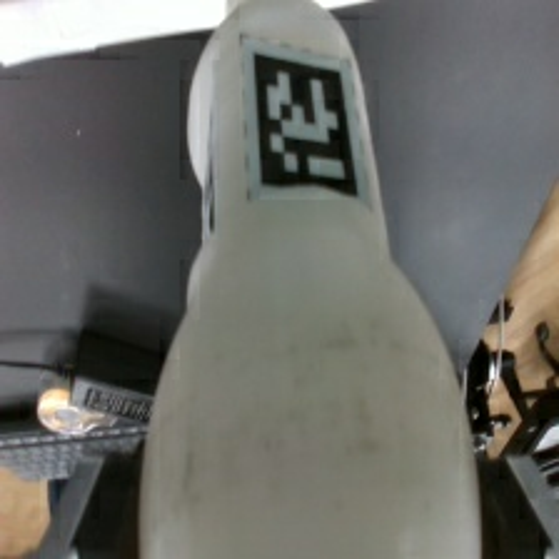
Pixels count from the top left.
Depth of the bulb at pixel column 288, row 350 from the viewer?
69 mm
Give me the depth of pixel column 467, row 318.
450 mm
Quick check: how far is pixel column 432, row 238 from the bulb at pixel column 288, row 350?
330 mm
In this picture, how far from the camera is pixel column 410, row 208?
342 mm
